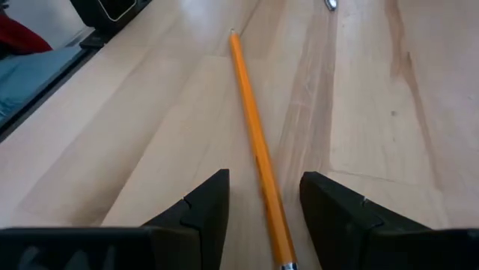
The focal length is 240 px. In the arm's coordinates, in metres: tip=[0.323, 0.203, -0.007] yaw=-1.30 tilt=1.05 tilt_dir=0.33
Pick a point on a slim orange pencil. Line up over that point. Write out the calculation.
Slim orange pencil: pixel (254, 142)
Spot straight below the gripper: (264, 179)
Error right in the image ≈ -0.004 m
Error up in the image ≈ 0.021 m
Image right, in the arm's axes = (cos(yaw), sin(yaw)) = (cos(-1.30), sin(-1.30)) = (0.267, -0.964)
Image up, in the arm's axes = (-sin(yaw), cos(yaw)) = (0.964, 0.267)
Move = error right * image right + error up * image up = -0.004 * (0.267, -0.964) + 0.021 * (0.964, 0.267) = (0.019, 0.009) m
Goal = tip + move = (0.323, 0.203) + (0.019, 0.009) = (0.342, 0.212) m
Distance to move = sqrt(0.019^2 + 0.009^2) = 0.021 m
Already lined up (within 0.02 m)? 0.021 >= 0.02, so no
